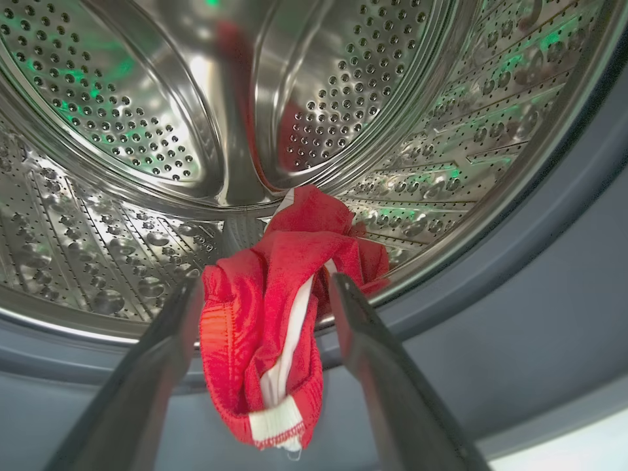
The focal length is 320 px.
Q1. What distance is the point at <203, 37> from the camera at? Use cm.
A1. Approximately 29.9 centimeters

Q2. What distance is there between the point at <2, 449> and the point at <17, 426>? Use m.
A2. Approximately 0.011 meters

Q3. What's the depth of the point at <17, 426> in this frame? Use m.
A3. Approximately 0.127 meters

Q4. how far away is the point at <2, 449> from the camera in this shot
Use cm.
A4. Approximately 11.7 centimeters

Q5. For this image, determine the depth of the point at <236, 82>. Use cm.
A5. Approximately 33.0 centimeters

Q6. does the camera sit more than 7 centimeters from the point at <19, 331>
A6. Yes

